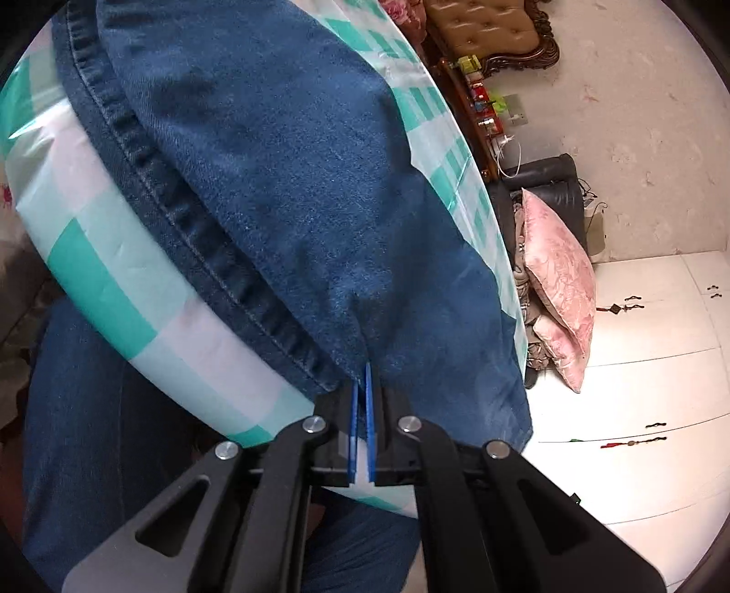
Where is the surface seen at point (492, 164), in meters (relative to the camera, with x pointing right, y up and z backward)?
(0.529, 0.567, -0.970)

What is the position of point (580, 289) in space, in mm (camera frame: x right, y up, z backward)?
(807, 48, -820)

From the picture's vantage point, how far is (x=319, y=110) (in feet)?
0.471

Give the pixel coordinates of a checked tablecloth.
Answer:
(105, 292)

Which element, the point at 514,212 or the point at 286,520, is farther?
the point at 514,212

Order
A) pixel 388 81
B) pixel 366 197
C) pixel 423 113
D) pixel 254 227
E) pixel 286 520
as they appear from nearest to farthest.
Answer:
1. pixel 286 520
2. pixel 254 227
3. pixel 366 197
4. pixel 388 81
5. pixel 423 113

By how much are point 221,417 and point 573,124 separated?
1711 millimetres

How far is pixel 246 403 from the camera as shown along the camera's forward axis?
0.337 ft

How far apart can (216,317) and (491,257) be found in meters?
0.449

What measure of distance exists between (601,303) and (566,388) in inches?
23.77

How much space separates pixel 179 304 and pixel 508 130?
1.613 meters

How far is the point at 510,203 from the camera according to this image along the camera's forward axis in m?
1.019

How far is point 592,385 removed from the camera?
994 millimetres

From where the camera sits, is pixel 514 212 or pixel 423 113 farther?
pixel 514 212

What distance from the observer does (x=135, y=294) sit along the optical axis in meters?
0.070

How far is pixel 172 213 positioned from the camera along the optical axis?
86mm

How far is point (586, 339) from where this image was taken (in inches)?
33.36

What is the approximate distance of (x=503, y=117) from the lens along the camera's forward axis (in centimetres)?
109.0
